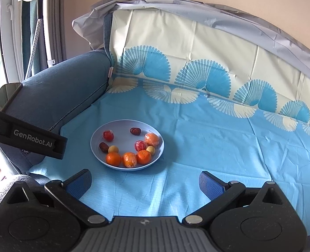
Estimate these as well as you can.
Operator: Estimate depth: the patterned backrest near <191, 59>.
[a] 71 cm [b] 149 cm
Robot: a
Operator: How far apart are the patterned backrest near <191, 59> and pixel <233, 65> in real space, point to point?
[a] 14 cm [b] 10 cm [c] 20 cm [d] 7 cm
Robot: c
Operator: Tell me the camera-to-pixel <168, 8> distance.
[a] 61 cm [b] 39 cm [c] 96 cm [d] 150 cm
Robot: a
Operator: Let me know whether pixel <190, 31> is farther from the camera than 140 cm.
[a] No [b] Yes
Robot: a
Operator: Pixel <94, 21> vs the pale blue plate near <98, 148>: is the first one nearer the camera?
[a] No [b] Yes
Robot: a
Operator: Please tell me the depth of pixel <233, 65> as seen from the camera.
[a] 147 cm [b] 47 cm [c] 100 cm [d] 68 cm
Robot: d
